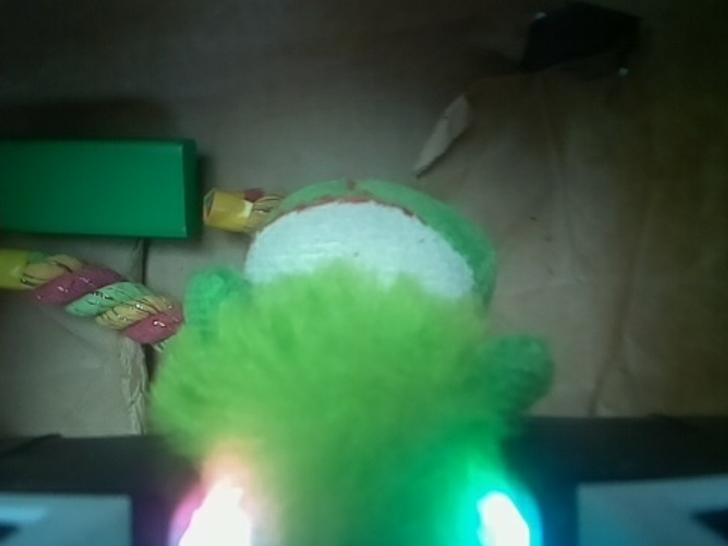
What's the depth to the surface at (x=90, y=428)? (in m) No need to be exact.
roughly 0.16 meters
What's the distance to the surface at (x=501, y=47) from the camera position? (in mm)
roughly 164 millimeters
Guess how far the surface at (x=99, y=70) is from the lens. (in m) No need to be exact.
roughly 0.15 meters
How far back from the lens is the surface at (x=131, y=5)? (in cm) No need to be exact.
roughly 13 centimeters
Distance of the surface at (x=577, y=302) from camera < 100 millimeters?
no
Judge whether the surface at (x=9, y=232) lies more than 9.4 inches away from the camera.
no
